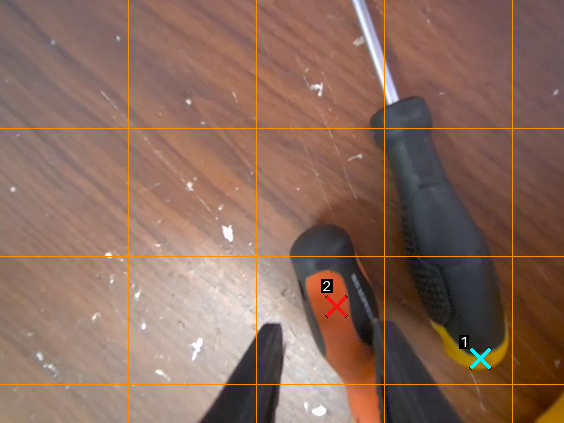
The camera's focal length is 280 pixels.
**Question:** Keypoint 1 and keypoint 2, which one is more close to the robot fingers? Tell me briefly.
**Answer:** Keypoint 2 is the closer one.

